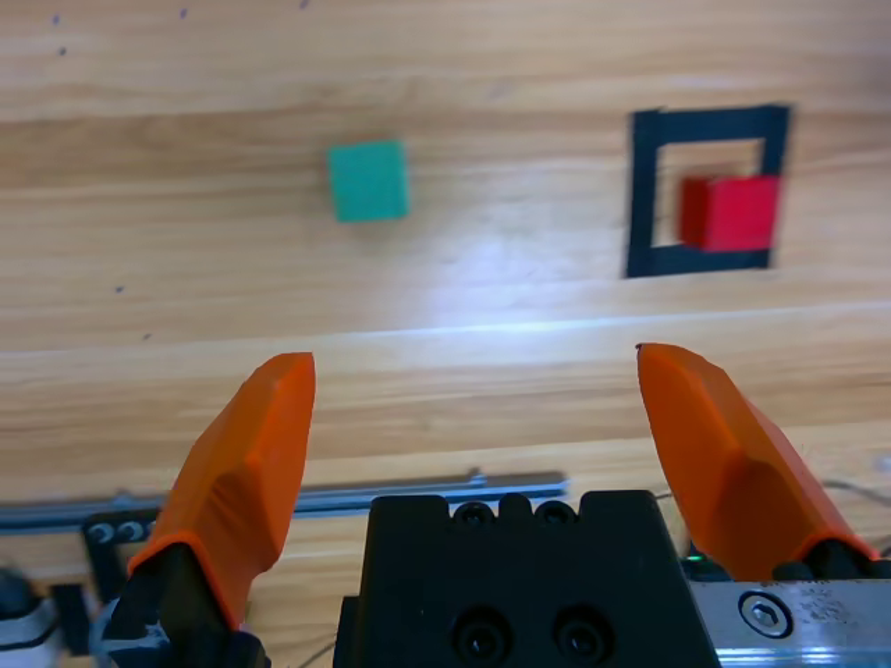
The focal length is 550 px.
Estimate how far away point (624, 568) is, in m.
0.069
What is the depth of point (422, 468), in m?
0.395
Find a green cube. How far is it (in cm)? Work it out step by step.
Pixel: (368, 178)
Endpoints: (329, 185), (408, 178)
Span in pixels = sqrt((408 - 329)**2 + (185 - 178)**2) = 79 px
True span ~ 4.3 cm
Depth = focal length * true span / span in pixels = 550 * 4.3 / 79 = 29.9 cm
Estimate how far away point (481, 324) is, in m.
0.365
